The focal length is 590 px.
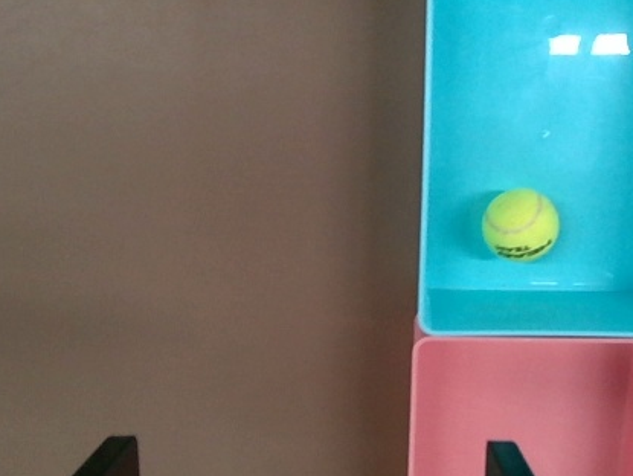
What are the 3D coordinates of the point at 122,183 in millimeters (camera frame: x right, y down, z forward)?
(-182, -51, 571)

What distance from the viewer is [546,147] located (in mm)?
534

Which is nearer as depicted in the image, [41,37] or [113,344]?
[41,37]

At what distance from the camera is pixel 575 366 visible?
22.35 inches

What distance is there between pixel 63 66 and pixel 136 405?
338mm

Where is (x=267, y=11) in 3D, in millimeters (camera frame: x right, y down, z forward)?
(-43, -202, 528)

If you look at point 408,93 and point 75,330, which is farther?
point 75,330

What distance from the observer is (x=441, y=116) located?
53.6 cm

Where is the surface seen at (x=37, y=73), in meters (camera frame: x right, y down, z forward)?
(-0.256, -0.151, 0.558)

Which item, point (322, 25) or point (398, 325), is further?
point (398, 325)

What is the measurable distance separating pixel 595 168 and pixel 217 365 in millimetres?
413

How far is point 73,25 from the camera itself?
54.6 centimetres

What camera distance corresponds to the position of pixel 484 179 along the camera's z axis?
0.55m

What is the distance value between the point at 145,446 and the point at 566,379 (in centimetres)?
43.7

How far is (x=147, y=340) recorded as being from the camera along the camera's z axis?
1.973 feet

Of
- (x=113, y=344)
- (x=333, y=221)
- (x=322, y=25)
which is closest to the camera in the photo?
(x=322, y=25)

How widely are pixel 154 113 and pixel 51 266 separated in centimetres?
18.4

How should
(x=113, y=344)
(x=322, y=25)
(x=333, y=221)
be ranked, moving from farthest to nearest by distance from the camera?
(x=113, y=344)
(x=333, y=221)
(x=322, y=25)

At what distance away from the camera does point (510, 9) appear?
1.683 feet

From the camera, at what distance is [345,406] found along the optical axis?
0.60 meters

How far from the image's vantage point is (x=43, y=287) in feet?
1.97

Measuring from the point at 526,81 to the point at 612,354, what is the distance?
0.916ft

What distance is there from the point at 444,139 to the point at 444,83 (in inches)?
2.00
